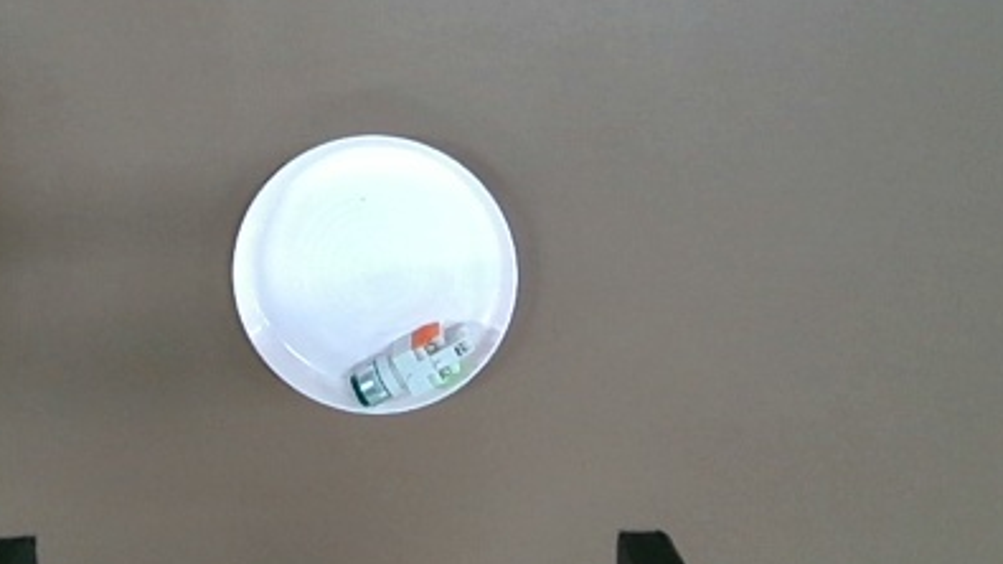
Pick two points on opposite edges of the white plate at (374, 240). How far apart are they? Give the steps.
Actual size ~ 18.4 cm
Edge pixels: (276, 373), (474, 175)
Size in pixels = sqrt((474 - 276)**2 + (373 - 175)**2) = 280 px
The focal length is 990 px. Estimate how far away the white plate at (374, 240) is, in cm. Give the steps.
Depth = focal length * actual size / size in pixels = 990 * 18.4 / 280 = 65.1 cm
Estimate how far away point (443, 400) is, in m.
0.664
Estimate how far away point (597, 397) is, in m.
0.658
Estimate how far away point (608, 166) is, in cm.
63.6
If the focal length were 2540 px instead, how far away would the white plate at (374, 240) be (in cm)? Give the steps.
Depth = focal length * actual size / size in pixels = 2540 * 18.4 / 280 = 166.9 cm
